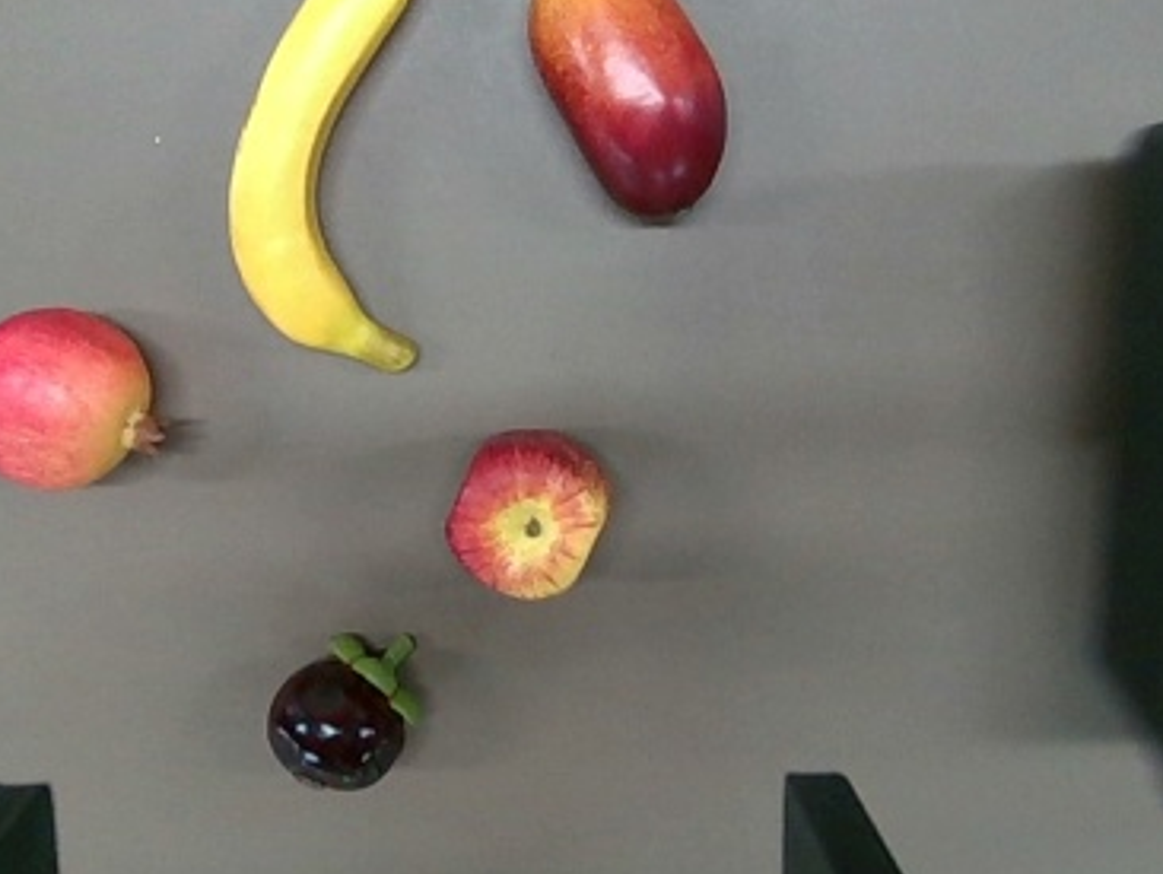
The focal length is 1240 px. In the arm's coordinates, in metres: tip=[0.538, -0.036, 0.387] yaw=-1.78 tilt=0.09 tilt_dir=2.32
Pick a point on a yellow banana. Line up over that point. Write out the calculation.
Yellow banana: pixel (312, 138)
Spot straight below the gripper: (530, 334)
Offset right in the image ≈ -0.088 m
Offset up in the image ≈ 0.090 m
Image right, in the arm's axes = (cos(yaw), sin(yaw)) = (cos(-1.78), sin(-1.78)) = (-0.208, -0.978)
Image up, in the arm's axes = (-sin(yaw), cos(yaw)) = (0.978, -0.208)
Move = offset right × image right + offset up × image up = -0.088 × (-0.208, -0.978) + 0.090 × (0.978, -0.208) = (0.106, 0.067) m
New position = tip + move = (0.538, -0.036) + (0.106, 0.067) = (0.644, 0.031) m
Length of the move = √(0.106² + 0.067²) = 0.125 m
Lined up already (within 0.02 m)? 0.125 ≥ 0.02, so no
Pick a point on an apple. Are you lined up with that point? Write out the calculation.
Apple: pixel (529, 513)
Spot straight below the gripper: (530, 334)
Offset right in the image ≈ 0.000 m
Offset up in the image ≈ -0.063 m
Image right, in the arm's axes = (cos(yaw), sin(yaw)) = (cos(-1.78), sin(-1.78)) = (-0.208, -0.978)
Image up, in the arm's axes = (-sin(yaw), cos(yaw)) = (0.978, -0.208)
Move = offset right × image right + offset up × image up = 0.000 × (-0.208, -0.978) + (-0.063) × (0.978, -0.208) = (-0.062, 0.013) m
New position = tip + move = (0.538, -0.036) + (-0.062, 0.013) = (0.476, -0.023) m
Length of the move = √((-0.062)² + 0.013²) = 0.063 m
Lined up (within 0.02 m)? 0.063 ≥ 0.02, so no
